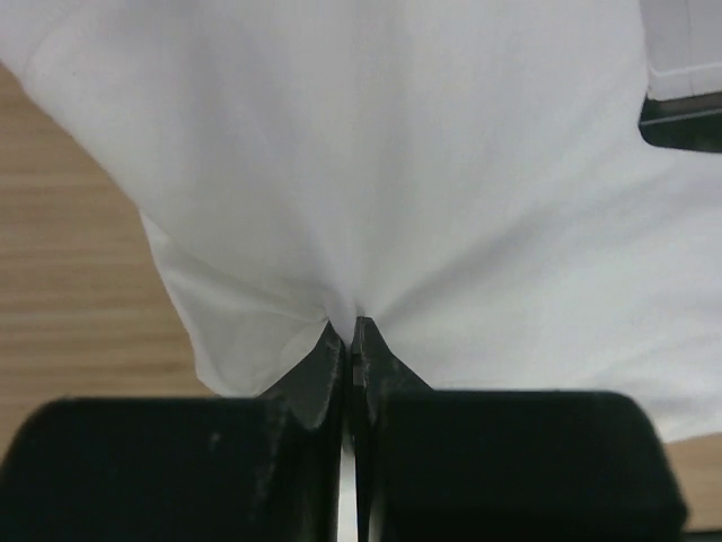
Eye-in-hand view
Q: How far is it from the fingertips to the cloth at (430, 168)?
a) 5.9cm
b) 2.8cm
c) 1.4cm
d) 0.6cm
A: a
